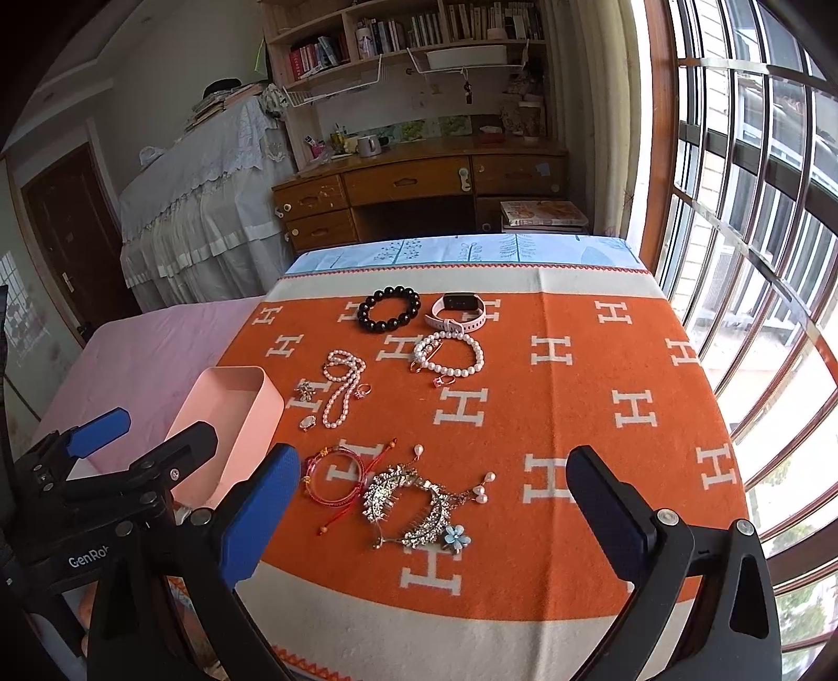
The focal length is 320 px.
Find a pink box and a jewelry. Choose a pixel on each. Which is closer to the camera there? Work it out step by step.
Pink box: at (236, 401), depth: about 35.5 cm
Jewelry: at (376, 327), depth: about 40.1 cm
Compare the depths: 35.5 < 40.1
Answer: pink box
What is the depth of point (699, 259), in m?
0.589
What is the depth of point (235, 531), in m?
0.062
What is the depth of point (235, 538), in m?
0.061
